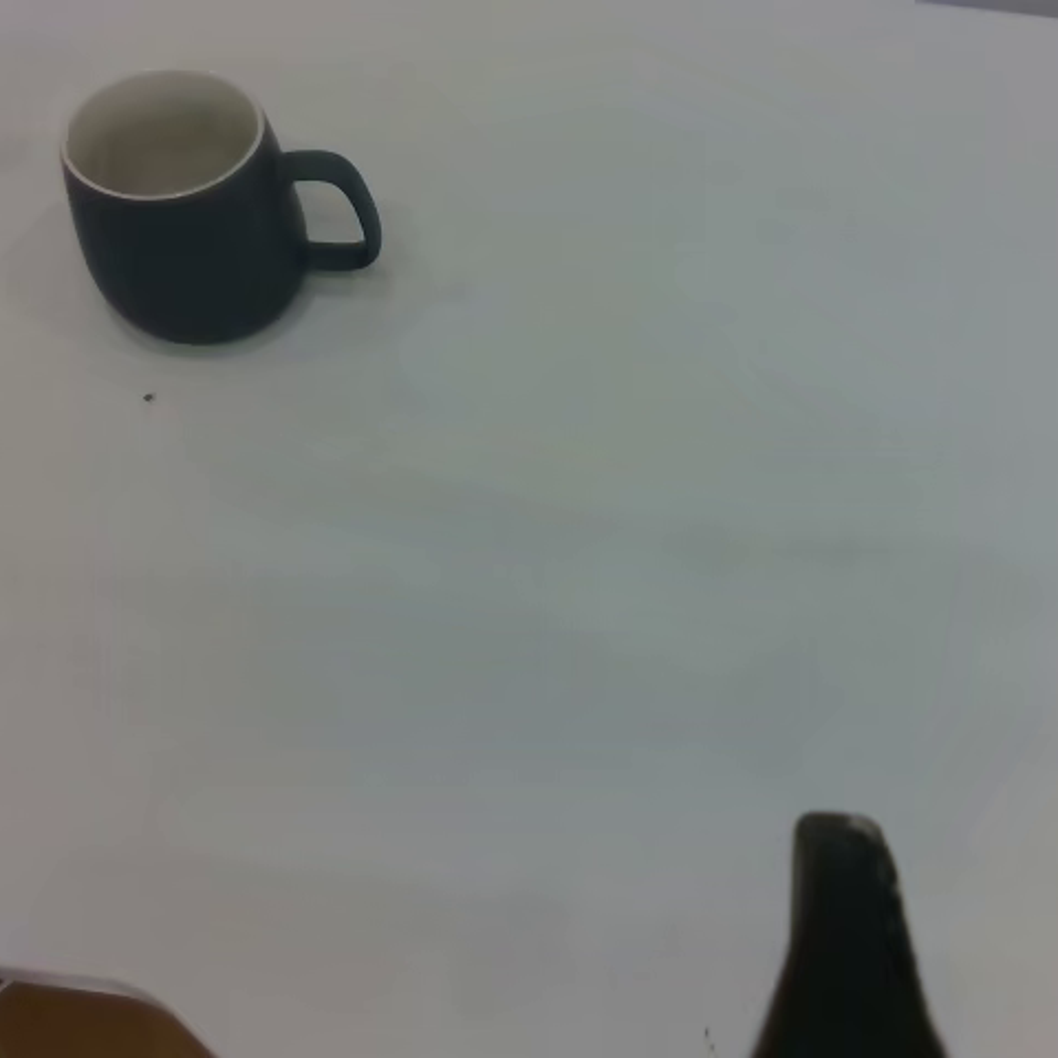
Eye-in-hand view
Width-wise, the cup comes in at 0.10m.
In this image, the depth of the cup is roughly 0.54m.
